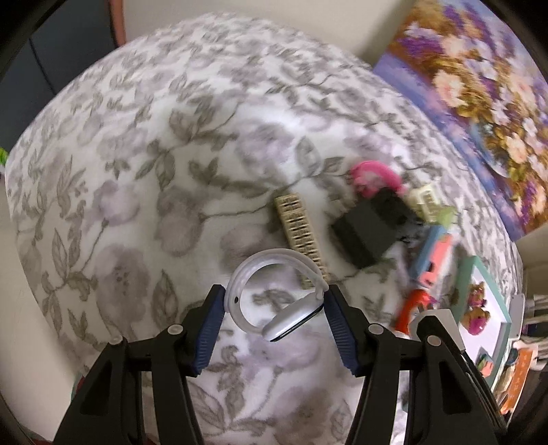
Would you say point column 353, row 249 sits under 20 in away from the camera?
yes

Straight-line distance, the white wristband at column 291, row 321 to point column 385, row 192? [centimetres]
15.3 cm

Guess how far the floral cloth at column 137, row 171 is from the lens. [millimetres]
174 mm

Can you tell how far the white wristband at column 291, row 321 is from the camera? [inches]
4.2 in

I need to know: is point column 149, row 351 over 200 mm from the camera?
no

